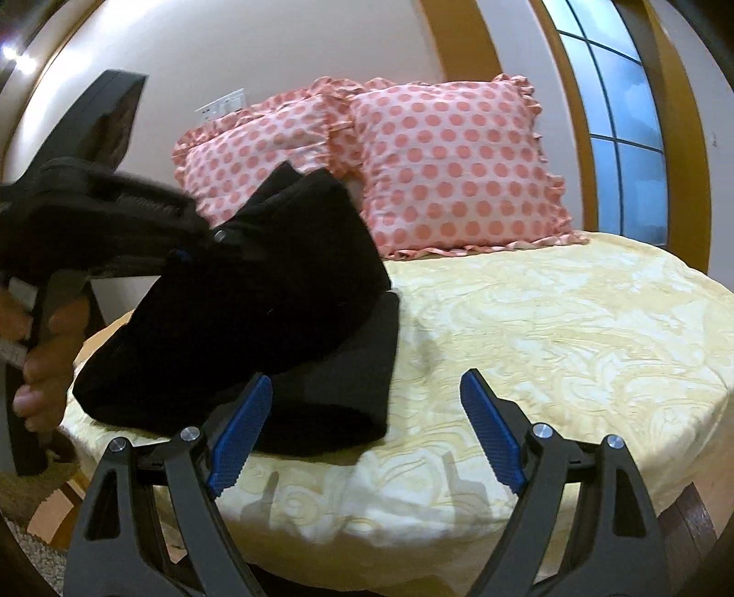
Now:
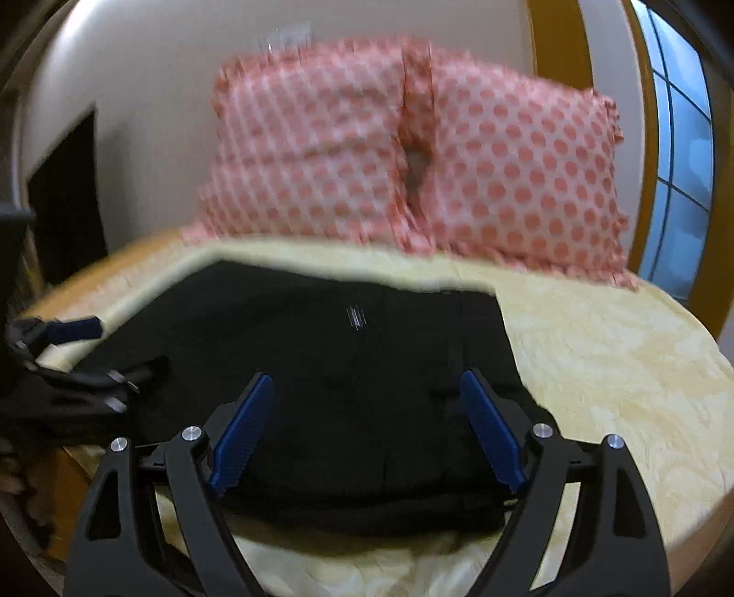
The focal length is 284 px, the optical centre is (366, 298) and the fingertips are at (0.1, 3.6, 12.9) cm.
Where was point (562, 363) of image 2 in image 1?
[489, 313]
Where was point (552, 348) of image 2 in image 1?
[480, 304]
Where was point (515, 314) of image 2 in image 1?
[447, 288]
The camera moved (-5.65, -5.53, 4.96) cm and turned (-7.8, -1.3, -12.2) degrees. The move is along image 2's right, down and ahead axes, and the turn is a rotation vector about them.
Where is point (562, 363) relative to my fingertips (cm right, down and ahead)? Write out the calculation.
Same point in image 1: (489, 313)
Lens distortion: too large to triangulate
Depth by eye ≈ 21.0 cm
Right of the camera ≈ 18.0 cm
Down from the camera ≈ 6.0 cm
Offset = (right, down, depth) - fingertips = (18.0, 6.0, 21.0) - (0.1, 3.6, 12.9) = (17.9, 2.4, 8.1) cm
Between the fingers? no
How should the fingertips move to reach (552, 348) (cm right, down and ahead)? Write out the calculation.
Same point in image 1: (480, 304)
Lens distortion: too large to triangulate
Depth by eye ≈ 23.2 cm
Right of the camera ≈ 18.3 cm
Down from the camera ≈ 4.9 cm
Offset = (right, down, depth) - fingertips = (18.3, 4.9, 23.2) - (0.1, 3.6, 12.9) = (18.2, 1.3, 10.3) cm
Between the fingers? no
